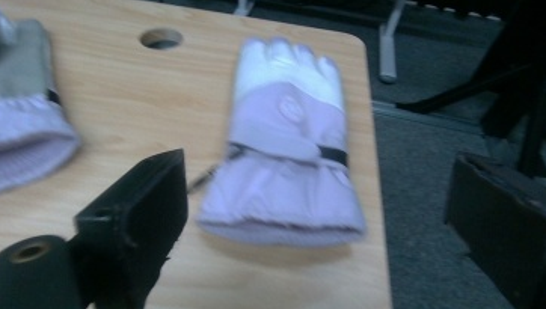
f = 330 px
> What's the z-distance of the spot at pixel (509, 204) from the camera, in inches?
Estimated at 2.8 in.
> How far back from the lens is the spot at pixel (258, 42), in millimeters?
Maybe 349 mm.
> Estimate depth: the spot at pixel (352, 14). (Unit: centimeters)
Approximately 179.5 cm.
